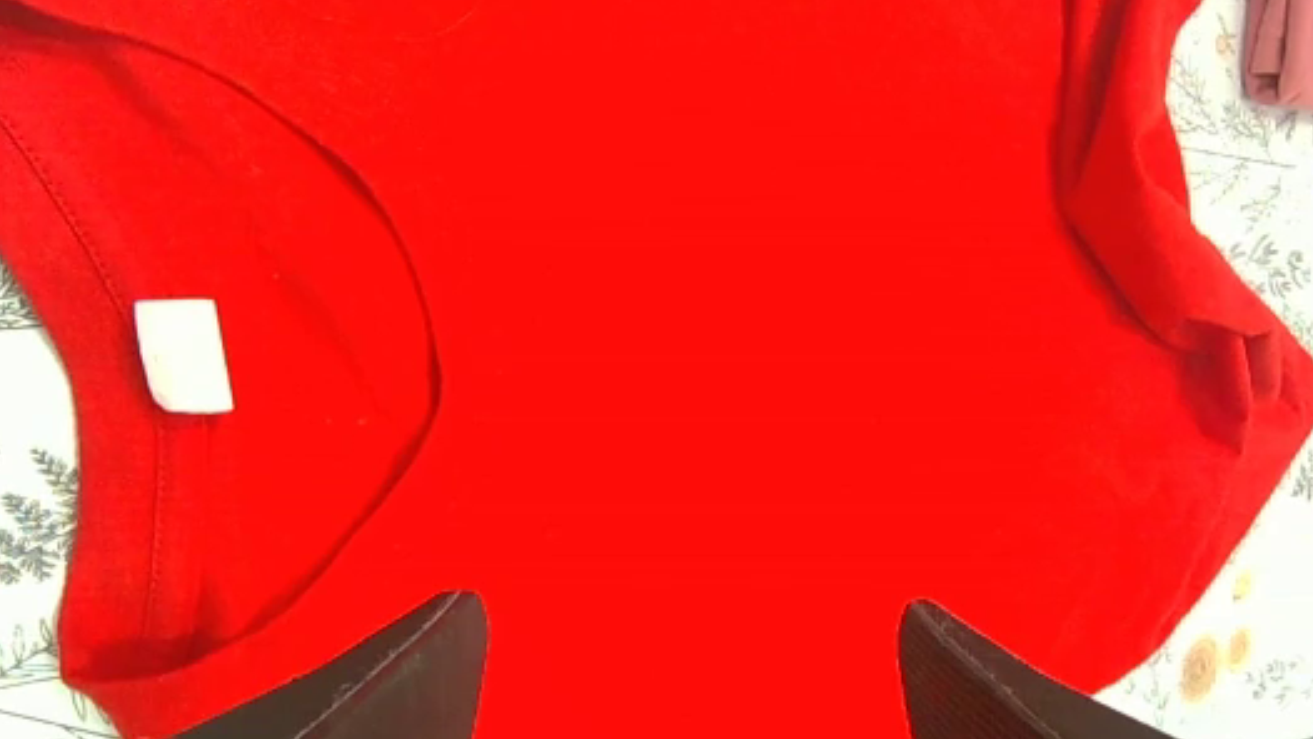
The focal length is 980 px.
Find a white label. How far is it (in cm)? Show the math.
Location: (180, 338)
Edge pixels: (172, 299), (193, 412)
Apparent span = sqrt((193 - 172)^2 + (412 - 299)^2) = 115 px
True span: about 2.6 cm
Depth = focal length * true span / apparent span = 980 * 2.6 / 115 = 22.2 cm
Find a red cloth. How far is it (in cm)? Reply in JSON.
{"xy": [670, 313], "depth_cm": 30.2}
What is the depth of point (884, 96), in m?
0.34
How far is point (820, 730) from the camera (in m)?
0.37
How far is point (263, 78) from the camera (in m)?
0.23
